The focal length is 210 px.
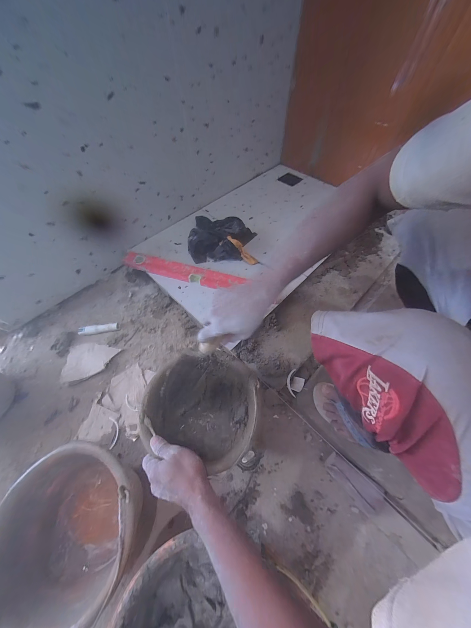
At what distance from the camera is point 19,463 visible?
1.783 feet

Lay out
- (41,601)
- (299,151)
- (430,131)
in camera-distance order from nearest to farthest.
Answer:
(430,131), (41,601), (299,151)

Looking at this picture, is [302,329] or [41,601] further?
[302,329]

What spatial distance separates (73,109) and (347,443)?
1.07 metres

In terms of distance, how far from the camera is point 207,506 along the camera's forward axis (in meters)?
0.28

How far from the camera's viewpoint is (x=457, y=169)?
0.694 feet

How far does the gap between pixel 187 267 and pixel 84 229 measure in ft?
1.14

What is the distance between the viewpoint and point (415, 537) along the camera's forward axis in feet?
1.46

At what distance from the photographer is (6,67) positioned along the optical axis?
0.41m

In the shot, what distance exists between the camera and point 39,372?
66.0 centimetres

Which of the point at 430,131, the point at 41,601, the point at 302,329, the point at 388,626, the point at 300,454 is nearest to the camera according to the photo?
the point at 388,626

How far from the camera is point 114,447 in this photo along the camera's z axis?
553 mm

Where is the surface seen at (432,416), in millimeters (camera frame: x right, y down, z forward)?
(177, 92, 184)

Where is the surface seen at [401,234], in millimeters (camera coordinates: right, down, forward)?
(397, -189, 490)

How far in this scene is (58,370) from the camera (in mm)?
660

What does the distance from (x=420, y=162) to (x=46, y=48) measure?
2.397ft

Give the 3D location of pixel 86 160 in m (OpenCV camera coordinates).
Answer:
(-0.427, -0.442, 0.590)

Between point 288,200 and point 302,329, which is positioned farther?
point 288,200

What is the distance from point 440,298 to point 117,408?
827 millimetres

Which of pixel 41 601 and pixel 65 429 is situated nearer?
pixel 41 601

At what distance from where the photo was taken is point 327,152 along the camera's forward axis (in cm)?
109.3

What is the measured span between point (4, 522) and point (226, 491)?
418mm

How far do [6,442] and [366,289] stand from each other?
3.989 feet
